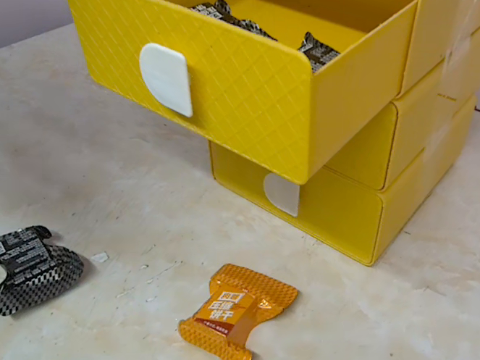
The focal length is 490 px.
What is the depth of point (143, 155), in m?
0.526
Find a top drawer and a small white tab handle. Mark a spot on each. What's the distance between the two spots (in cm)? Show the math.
Top drawer: pixel (235, 83), depth ≈ 24.7 cm
Small white tab handle: pixel (163, 62), depth ≈ 26.0 cm
Difference across the image ≈ 4.3 cm
Depth difference = 26.0 − 24.7 = 1.3 cm
Straight-line distance = √(difference across the image² + depth difference²) = √(4.3² + 1.3²) = 4.5 cm
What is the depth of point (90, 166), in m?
0.508
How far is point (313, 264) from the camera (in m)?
0.422
